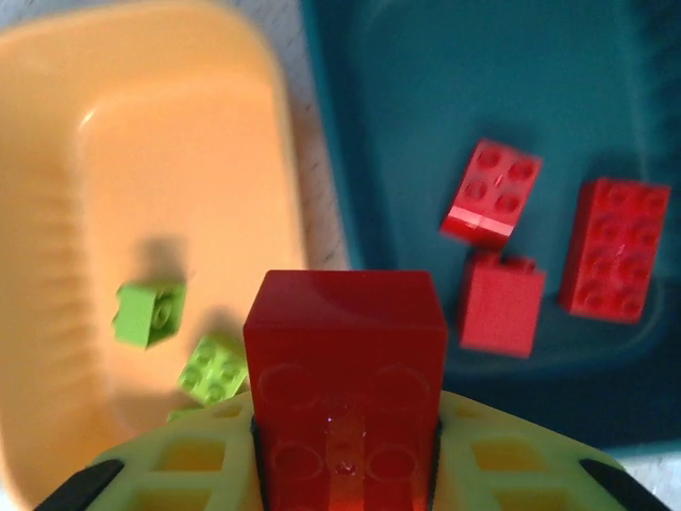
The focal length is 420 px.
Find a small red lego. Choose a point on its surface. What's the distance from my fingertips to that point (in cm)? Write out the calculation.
Where the fingertips would meet: pixel (348, 414), depth ≈ 9.3 cm
Small red lego: pixel (500, 176), depth ≈ 19.6 cm
Forward = object depth − fingertip depth = 19.6 − 9.3 = 10.3 cm
Right of the fingertips ≈ 7.4 cm
Down from the fingertips ≈ -7.4 cm
Straight-line distance = √(forward² + right² + down²) = √(10.3² + 7.4² + (-7.4)²) = 14.7 cm
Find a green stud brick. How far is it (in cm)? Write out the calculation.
Pixel: (147, 318)
Edge pixels: (143, 347), (152, 285)
Apparent size = √((152 − 143)² + (347 − 285)²) = 63 px
Real size ≈ 3.3 cm
Distance from the camera = focal length × real size / apparent size = 420 × 3.3 / 63 = 22.0 cm
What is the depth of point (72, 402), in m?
0.24
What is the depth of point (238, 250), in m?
0.24
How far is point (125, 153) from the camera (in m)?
0.24
